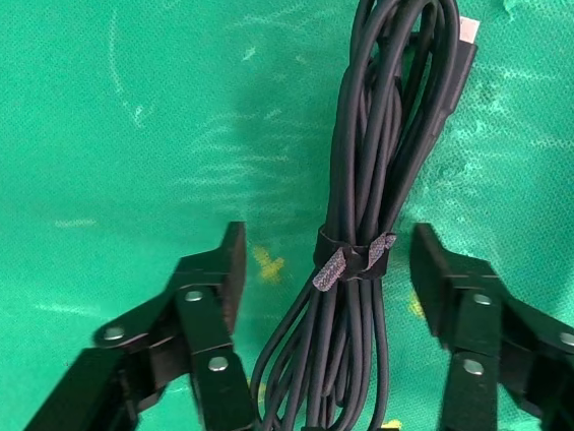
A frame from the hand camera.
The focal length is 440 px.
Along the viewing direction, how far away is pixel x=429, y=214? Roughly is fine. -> 16 cm.
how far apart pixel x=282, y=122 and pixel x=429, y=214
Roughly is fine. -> 6 cm.
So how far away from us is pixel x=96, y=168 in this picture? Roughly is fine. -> 18 cm.
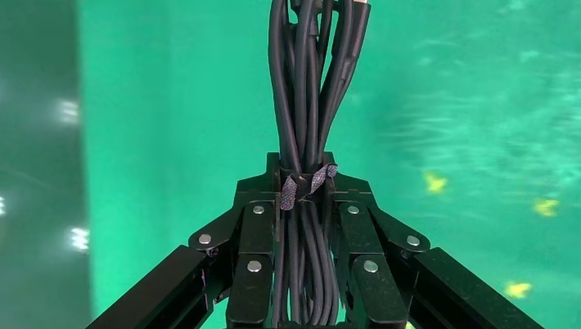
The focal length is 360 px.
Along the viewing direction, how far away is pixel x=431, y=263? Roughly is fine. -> 10 cm.
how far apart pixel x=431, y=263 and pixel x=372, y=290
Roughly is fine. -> 2 cm.
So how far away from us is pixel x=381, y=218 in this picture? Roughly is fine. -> 12 cm.
